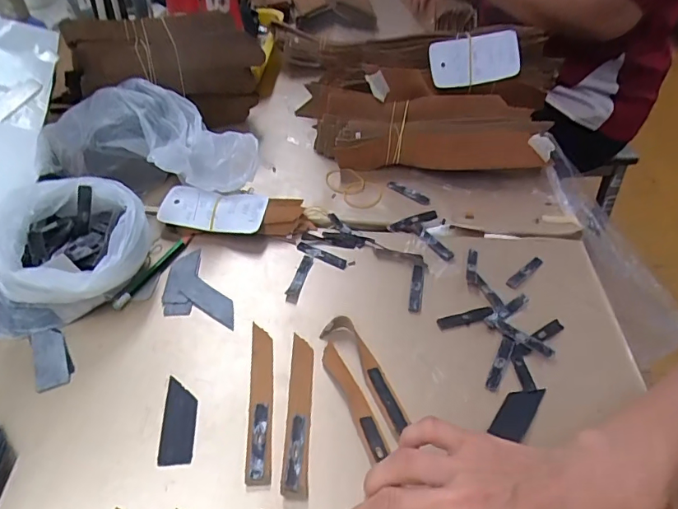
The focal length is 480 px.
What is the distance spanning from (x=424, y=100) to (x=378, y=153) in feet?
0.299

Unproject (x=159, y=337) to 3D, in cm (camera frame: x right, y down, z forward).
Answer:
(-14.7, 6.7, 39.3)

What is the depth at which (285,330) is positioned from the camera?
1.321 ft

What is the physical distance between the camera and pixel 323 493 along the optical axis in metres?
0.309

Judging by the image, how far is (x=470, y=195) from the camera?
53.8cm

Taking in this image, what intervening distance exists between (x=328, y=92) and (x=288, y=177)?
12.0 centimetres

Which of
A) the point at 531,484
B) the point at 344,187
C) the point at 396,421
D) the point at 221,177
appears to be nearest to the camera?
the point at 531,484

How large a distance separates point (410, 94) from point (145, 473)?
467 millimetres

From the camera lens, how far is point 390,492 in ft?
0.842

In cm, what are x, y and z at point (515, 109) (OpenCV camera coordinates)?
(21.1, -17.3, 57.6)

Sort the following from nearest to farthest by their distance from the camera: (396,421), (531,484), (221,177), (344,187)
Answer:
(531,484)
(396,421)
(221,177)
(344,187)

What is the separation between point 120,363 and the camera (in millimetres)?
375

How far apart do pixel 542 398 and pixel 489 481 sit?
0.448 feet

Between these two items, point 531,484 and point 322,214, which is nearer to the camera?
point 531,484

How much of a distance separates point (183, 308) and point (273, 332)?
0.267 ft

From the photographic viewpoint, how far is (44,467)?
1.038ft

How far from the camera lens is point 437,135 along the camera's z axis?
0.540 meters

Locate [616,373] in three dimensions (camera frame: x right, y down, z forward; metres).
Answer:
(0.218, 0.093, 0.378)

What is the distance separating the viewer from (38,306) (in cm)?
37.8

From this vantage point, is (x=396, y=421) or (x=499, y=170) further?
(x=499, y=170)

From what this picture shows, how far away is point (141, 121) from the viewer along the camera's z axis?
47.4cm

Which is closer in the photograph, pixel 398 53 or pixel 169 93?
pixel 169 93

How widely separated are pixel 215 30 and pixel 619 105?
70.1cm
